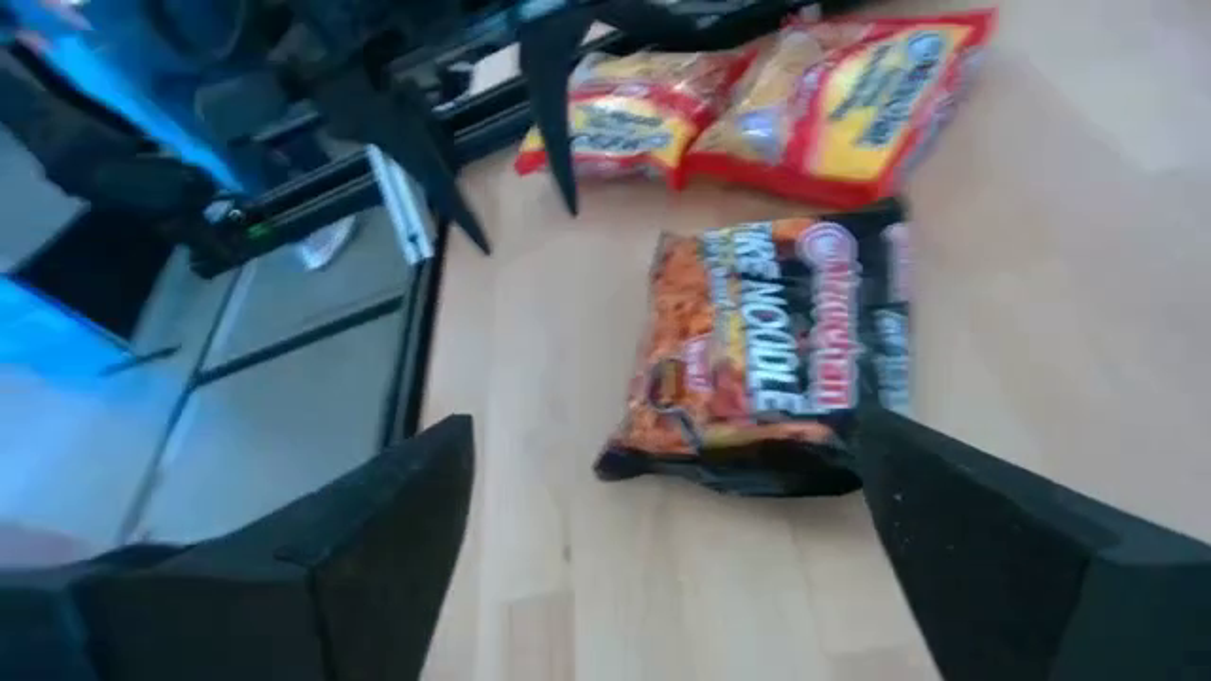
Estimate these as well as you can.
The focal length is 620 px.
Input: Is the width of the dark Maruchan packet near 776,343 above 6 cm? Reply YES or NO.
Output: YES.
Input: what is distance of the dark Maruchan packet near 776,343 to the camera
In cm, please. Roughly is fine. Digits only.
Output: 24
